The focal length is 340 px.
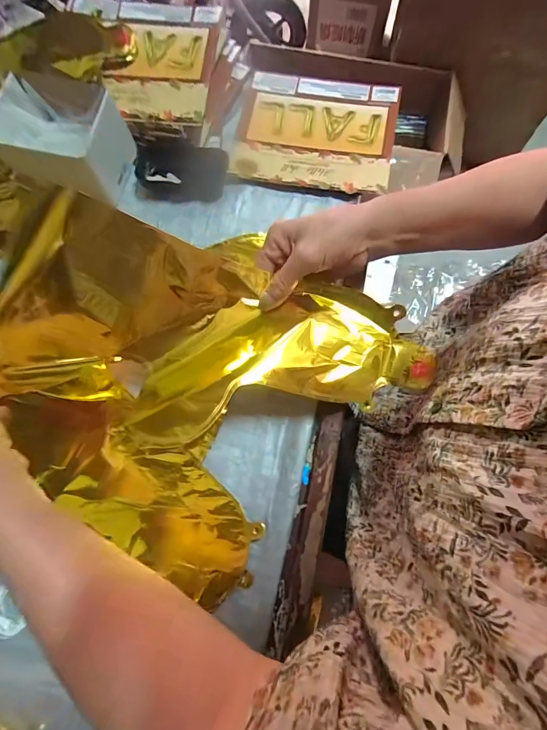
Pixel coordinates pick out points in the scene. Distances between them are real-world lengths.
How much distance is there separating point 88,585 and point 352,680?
0.17 meters

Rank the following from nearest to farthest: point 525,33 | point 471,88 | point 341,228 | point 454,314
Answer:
point 341,228 < point 454,314 < point 525,33 < point 471,88

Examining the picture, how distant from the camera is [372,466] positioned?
1.230 feet

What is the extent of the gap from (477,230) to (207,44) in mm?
395

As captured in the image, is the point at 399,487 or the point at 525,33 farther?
the point at 525,33

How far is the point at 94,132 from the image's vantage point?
37.0 centimetres

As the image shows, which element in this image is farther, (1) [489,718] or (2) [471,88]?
(2) [471,88]

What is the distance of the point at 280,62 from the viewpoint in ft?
3.48

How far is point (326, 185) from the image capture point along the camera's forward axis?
41.4 cm

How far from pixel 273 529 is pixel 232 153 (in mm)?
435

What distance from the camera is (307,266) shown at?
317 mm

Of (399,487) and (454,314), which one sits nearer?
(399,487)

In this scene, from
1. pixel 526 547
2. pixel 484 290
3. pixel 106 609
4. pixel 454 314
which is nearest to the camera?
pixel 526 547

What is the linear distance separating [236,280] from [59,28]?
418mm

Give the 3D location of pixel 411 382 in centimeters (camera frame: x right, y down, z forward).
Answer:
(13.0, 1.7, 32.1)

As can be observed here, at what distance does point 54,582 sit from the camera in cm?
21.4

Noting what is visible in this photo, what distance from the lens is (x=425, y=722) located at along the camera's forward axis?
14.7 cm

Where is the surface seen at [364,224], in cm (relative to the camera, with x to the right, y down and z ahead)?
(8.3, -12.8, 31.2)

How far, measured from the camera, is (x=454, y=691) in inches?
6.20

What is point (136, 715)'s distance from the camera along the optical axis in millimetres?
188

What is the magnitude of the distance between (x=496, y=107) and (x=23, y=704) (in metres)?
1.64

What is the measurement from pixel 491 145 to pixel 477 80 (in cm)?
26.2

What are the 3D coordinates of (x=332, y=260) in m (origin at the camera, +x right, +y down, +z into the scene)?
(0.055, -0.097, 0.319)
